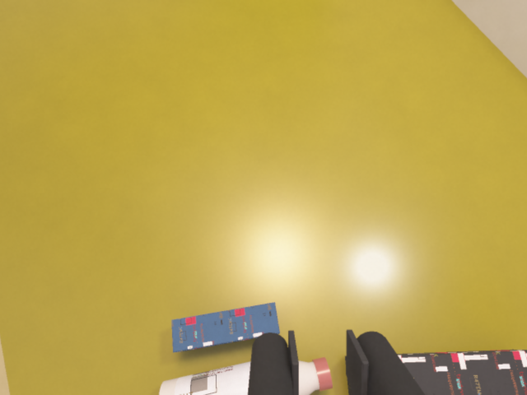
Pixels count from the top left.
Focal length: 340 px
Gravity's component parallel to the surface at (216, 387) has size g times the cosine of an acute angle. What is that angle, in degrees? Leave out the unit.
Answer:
63
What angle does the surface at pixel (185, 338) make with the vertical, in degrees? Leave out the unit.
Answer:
90
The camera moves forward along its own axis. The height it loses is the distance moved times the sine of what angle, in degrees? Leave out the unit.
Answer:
67
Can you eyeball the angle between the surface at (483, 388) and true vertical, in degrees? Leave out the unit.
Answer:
90
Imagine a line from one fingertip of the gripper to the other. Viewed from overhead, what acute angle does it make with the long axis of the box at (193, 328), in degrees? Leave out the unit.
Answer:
9
